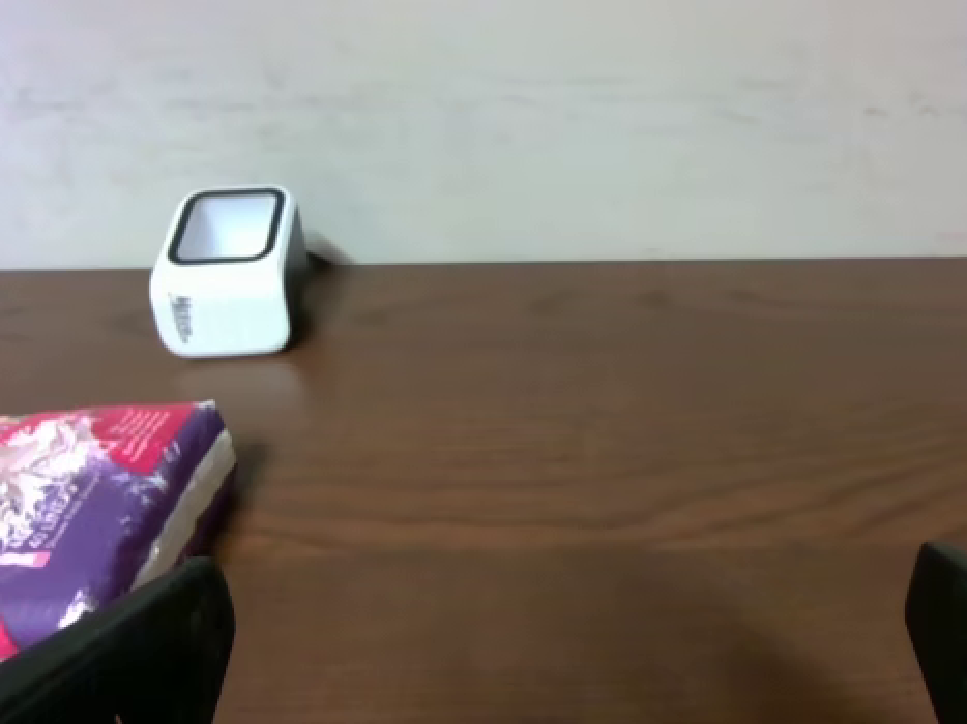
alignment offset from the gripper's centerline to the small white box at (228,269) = left 22.2 centimeters and down 5.4 centimeters
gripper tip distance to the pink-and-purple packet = 25.9 centimeters
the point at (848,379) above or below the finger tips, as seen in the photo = above
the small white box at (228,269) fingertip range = 42.8 centimeters
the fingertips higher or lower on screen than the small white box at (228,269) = lower
